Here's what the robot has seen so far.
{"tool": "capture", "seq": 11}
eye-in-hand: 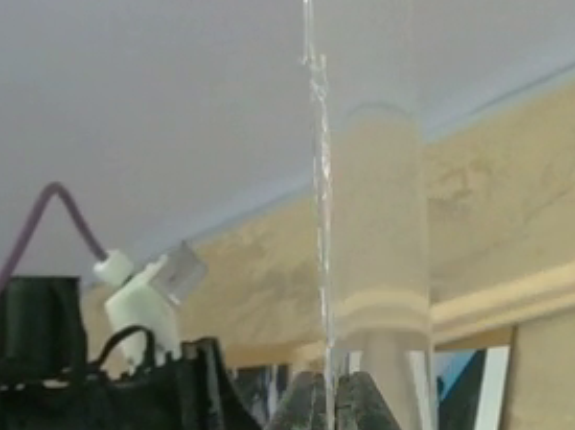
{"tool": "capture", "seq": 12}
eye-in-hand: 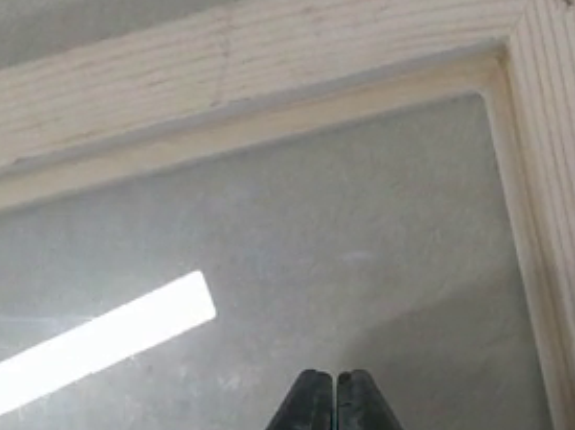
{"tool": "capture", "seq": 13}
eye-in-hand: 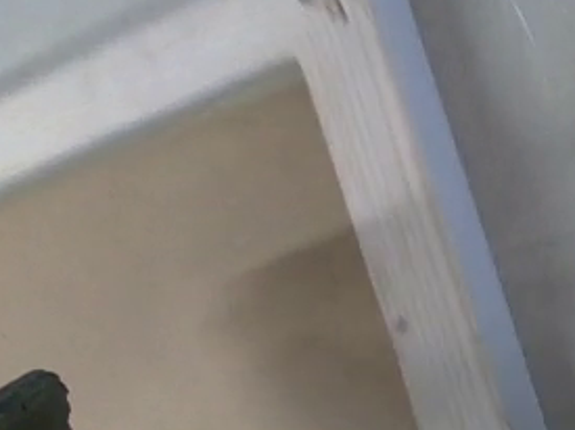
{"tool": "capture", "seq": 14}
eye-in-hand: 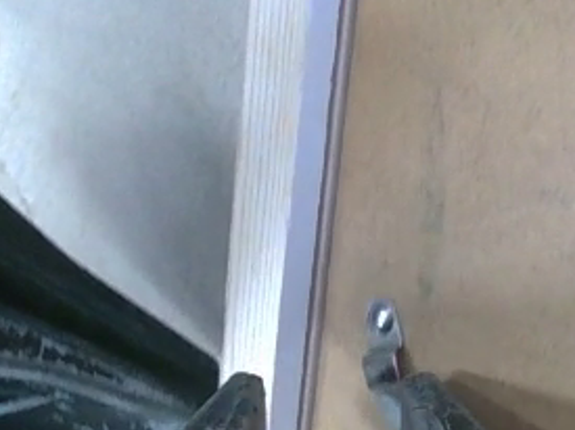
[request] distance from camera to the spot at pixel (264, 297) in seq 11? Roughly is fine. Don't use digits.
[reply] seventy-nine centimetres
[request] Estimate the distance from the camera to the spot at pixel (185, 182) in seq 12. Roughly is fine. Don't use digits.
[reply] seventeen centimetres
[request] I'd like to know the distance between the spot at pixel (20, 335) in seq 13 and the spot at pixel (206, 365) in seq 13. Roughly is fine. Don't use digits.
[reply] five centimetres
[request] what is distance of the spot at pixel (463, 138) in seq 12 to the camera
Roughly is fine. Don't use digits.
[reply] fifteen centimetres
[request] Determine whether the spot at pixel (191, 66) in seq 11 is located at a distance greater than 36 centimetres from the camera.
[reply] yes
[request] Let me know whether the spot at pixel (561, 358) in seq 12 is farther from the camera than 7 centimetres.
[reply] yes
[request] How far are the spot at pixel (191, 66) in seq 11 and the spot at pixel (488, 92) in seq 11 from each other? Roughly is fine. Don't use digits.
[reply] twenty-four centimetres
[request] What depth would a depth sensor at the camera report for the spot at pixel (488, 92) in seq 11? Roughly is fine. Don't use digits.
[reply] seventy-three centimetres
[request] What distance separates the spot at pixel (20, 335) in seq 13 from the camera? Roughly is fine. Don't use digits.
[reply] twenty-one centimetres
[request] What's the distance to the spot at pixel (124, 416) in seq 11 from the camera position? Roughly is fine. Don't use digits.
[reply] fifty-two centimetres
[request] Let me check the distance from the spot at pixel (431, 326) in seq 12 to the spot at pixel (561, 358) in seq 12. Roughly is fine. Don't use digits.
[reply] two centimetres
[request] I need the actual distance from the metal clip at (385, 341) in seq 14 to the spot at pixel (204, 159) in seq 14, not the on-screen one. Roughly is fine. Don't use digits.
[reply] seven centimetres
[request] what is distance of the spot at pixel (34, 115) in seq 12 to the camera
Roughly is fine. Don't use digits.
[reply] fifteen centimetres
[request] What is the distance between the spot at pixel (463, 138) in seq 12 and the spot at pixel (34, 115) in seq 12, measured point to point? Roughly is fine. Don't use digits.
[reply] seven centimetres
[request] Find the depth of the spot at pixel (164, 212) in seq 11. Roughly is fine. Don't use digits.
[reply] ninety-one centimetres
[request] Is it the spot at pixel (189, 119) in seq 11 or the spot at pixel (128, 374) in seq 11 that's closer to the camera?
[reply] the spot at pixel (128, 374) in seq 11
